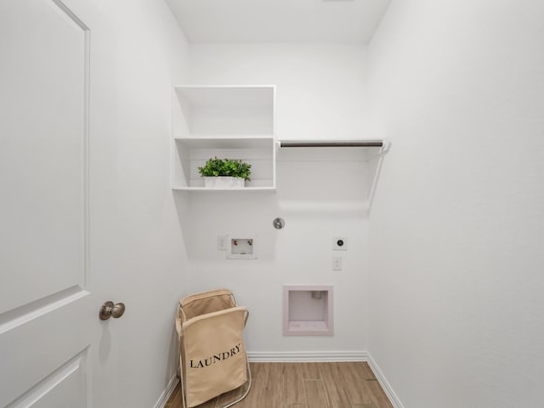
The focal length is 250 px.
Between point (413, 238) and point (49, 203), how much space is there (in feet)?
4.96

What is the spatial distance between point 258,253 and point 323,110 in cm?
128

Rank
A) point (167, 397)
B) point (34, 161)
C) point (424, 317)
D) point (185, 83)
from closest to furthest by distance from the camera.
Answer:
point (34, 161) → point (424, 317) → point (167, 397) → point (185, 83)

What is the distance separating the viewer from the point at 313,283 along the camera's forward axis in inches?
78.3

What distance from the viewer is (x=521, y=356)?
0.68m

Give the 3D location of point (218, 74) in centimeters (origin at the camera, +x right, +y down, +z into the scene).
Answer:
(-42, -104, 198)

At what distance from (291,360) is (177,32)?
2618mm

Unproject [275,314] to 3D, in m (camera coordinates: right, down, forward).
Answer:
(0.04, 0.91, 2.00)

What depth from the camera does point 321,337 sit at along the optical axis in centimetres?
198

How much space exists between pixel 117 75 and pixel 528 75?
1.42 meters

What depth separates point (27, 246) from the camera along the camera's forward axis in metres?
0.66

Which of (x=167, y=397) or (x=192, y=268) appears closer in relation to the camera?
(x=167, y=397)

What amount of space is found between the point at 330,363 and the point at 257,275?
902 millimetres

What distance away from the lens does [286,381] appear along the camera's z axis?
5.71ft

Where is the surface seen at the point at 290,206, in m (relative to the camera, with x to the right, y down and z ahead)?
(0.15, 0.02, 1.99)

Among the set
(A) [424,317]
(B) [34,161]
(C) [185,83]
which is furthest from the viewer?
(C) [185,83]

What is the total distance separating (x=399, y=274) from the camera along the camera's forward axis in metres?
1.45

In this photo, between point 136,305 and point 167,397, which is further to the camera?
point 167,397

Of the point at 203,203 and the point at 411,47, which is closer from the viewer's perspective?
the point at 411,47

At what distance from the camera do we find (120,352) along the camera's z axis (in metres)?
1.13

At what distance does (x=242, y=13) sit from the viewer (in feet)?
5.51

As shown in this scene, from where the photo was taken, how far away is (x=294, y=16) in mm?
1695

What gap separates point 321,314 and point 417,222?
1.25 m
